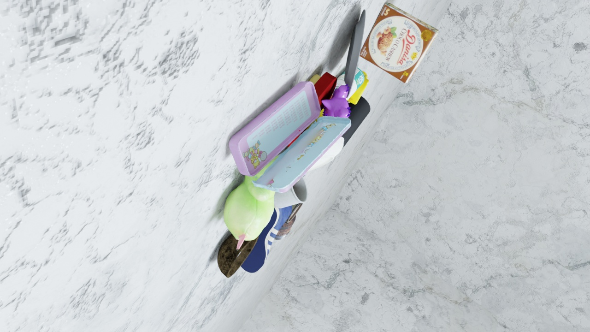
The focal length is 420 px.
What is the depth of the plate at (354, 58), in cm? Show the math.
Opposite edges: (365, 9), (346, 96)
Actual size parallel to the image plane ≈ 18.4 cm
Size in pixels = sqrt((365 - 346)^2 + (96 - 9)^2) = 89 px
Depth = focal length * actual size / size in pixels = 420 * 18.4 / 89 = 86.8 cm
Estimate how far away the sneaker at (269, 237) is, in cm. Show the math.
Opposite edges: (287, 206), (249, 272)
Actual size parallel to the image plane ≈ 20.5 cm
Size in pixels = sqrt((287 - 249)^2 + (272 - 206)^2) = 76 px
Depth = focal length * actual size / size in pixels = 420 * 20.5 / 76 = 113.3 cm
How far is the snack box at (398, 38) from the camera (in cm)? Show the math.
Opposite edges: (410, 14), (381, 69)
Actual size parallel to the image plane ≈ 15.5 cm
Size in pixels = sqrt((410 - 381)^2 + (69 - 14)^2) = 62 px
Depth = focal length * actual size / size in pixels = 420 * 15.5 / 62 = 105.0 cm
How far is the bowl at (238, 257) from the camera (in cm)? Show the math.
Opposite edges: (254, 239), (227, 277)
Actual size parallel to the image plane ≈ 11.1 cm
Size in pixels = sqrt((254 - 227)^2 + (277 - 239)^2) = 47 px
Depth = focal length * actual size / size in pixels = 420 * 11.1 / 47 = 99.2 cm
